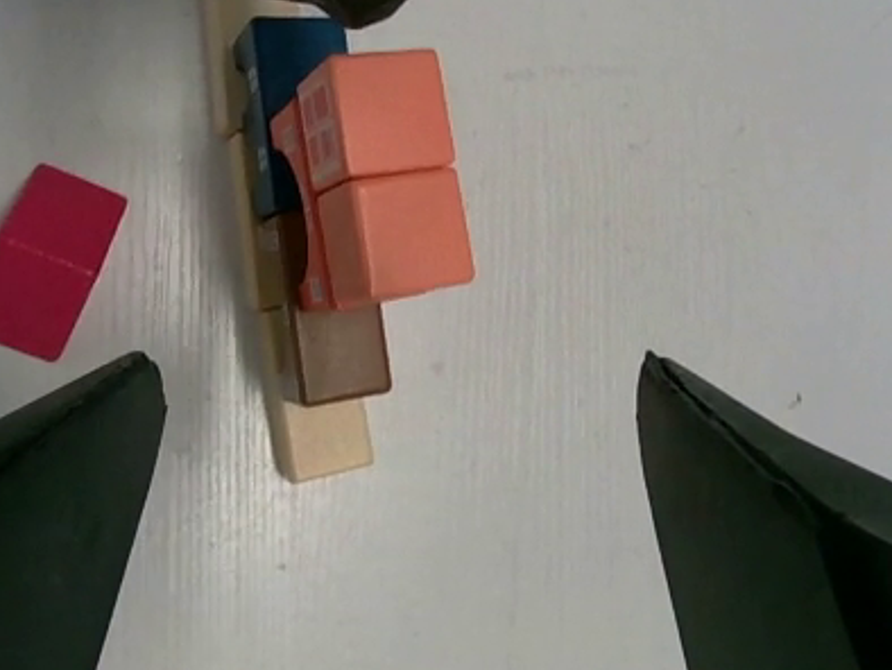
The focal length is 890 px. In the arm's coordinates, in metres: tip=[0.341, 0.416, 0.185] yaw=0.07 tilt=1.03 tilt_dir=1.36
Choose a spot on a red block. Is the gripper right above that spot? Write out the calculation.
Red block: pixel (50, 252)
Where the gripper would land: (211, 363)
Gap right in the picture ≈ -0.052 m
Gap up in the picture ≈ 0.032 m
Picture right, in the arm's axes = (cos(yaw), sin(yaw)) = (cos(0.07), sin(0.07)) = (0.998, 0.070)
Picture up, in the arm's axes = (-sin(yaw), cos(yaw)) = (-0.070, 0.998)
Move = gap right × picture right + gap up × picture up = -0.052 × (0.998, 0.070) + 0.032 × (-0.070, 0.998) = (-0.054, 0.028) m
Target = tip + move = (0.341, 0.416) + (-0.054, 0.028) = (0.287, 0.444) m
Length of the move = √((-0.054)² + 0.028²) = 0.061 m
Lined up (within 0.02 m)? 0.061 ≥ 0.02, so no
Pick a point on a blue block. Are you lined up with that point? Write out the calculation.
Blue block: pixel (277, 50)
Where the gripper would land: (211, 363)
Gap right in the picture ≈ 0.009 m
Gap up in the picture ≈ 0.096 m
Picture right, in the arm's axes = (cos(yaw), sin(yaw)) = (cos(0.07), sin(0.07)) = (0.998, 0.070)
Picture up, in the arm's axes = (-sin(yaw), cos(yaw)) = (-0.070, 0.998)
Move = gap right × picture right + gap up × picture up = 0.009 × (0.998, 0.070) + 0.096 × (-0.070, 0.998) = (0.002, 0.096) m
Target = tip + move = (0.341, 0.416) + (0.002, 0.096) = (0.343, 0.512) m
Length of the move = √(0.002² + 0.096²) = 0.096 m
Lined up (within 0.02 m)? 0.096 ≥ 0.02, so no
